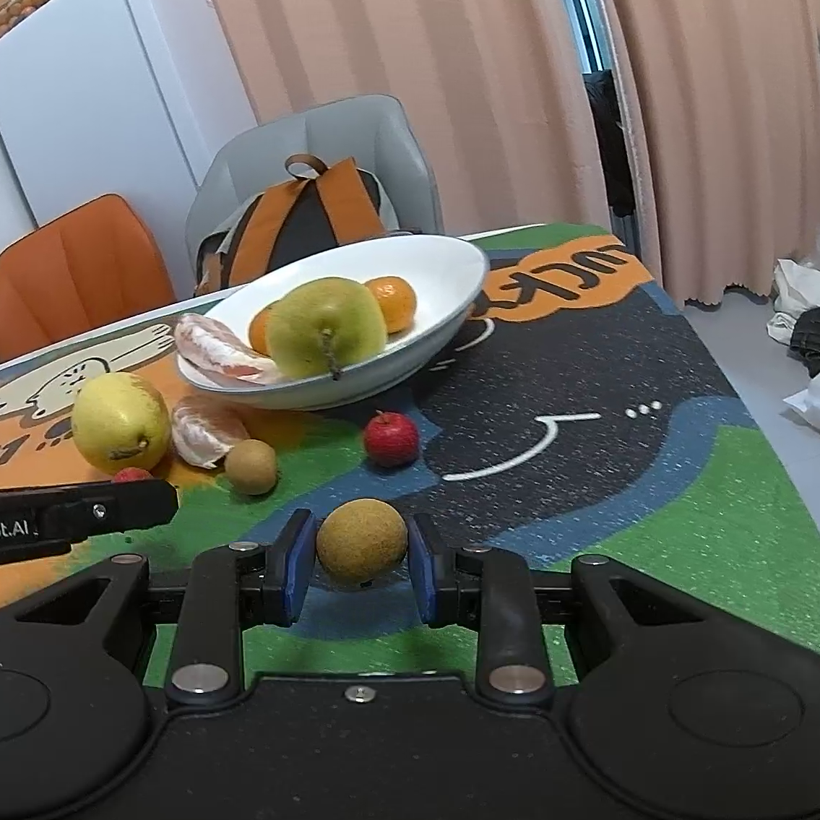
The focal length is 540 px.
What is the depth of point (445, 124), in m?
1.373
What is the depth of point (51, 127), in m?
1.038
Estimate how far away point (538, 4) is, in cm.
111.9
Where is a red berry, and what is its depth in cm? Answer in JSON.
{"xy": [390, 436], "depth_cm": 23.7}
